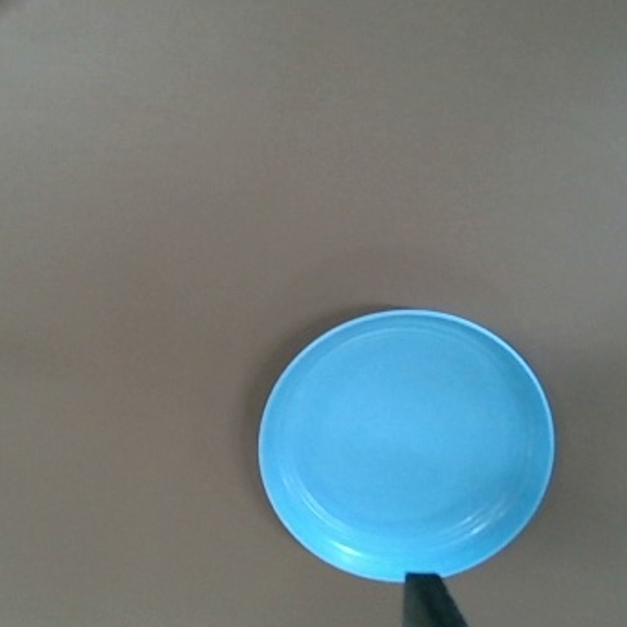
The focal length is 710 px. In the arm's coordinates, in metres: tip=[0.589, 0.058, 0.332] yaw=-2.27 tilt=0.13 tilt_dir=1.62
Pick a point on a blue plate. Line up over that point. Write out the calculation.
Blue plate: pixel (409, 424)
Spot straight below the gripper: (274, 318)
Offset right in the picture ≈ 0.095 m
Offset up in the picture ≈ -0.076 m
Picture right, in the arm's axes = (cos(yaw), sin(yaw)) = (cos(-2.27), sin(-2.27)) = (-0.644, -0.765)
Picture up, in the arm's axes = (-sin(yaw), cos(yaw)) = (0.765, -0.644)
Move = offset right × picture right + offset up × picture up = 0.095 × (-0.644, -0.765) + (-0.076) × (0.765, -0.644) = (-0.119, -0.024) m
New position = tip + move = (0.589, 0.058) + (-0.119, -0.024) = (0.470, 0.034) m
Distance to move = √((-0.119)² + (-0.024)²) = 0.121 m
Already lined up (within 0.02 m)? 0.121 ≥ 0.02, so no
